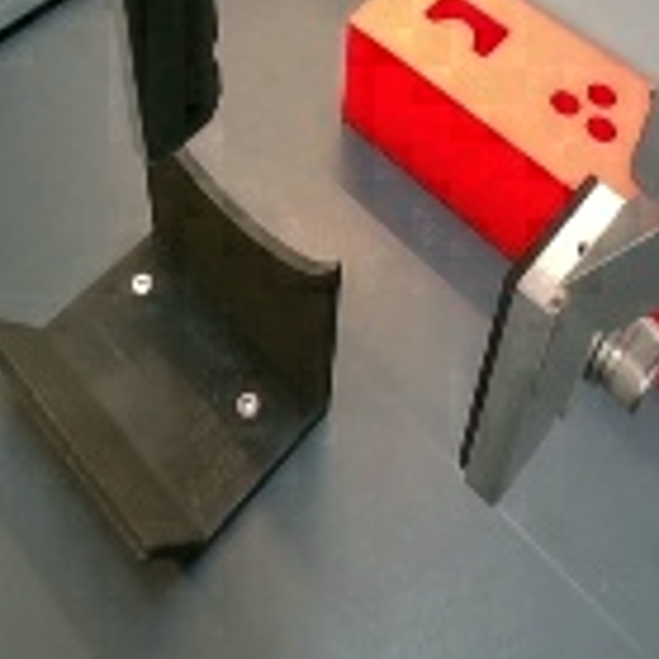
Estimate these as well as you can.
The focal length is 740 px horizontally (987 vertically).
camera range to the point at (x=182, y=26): 16.9 centimetres
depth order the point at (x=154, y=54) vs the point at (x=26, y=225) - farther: the point at (x=26, y=225)
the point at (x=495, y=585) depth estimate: 30.7 centimetres
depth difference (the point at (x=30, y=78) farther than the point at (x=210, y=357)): 10.0 centimetres
